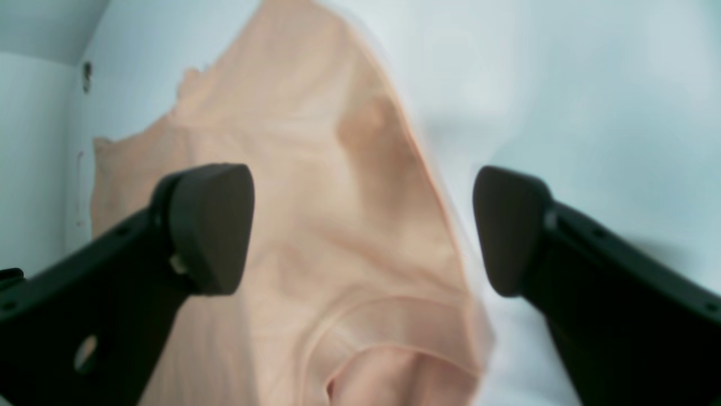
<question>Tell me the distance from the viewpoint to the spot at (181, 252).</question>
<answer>It's about 0.068 m away.</answer>
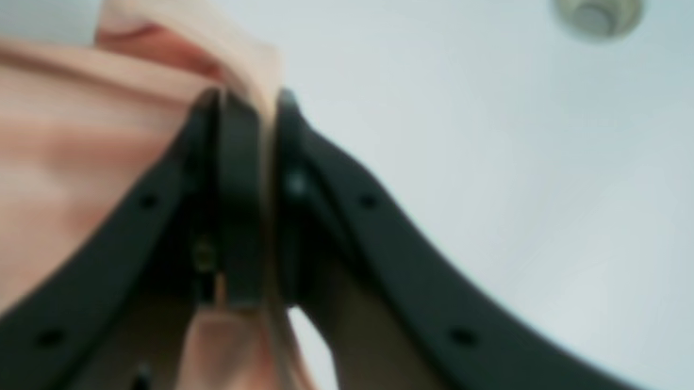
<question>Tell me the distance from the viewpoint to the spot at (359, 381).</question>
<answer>It's about 0.082 m away.</answer>
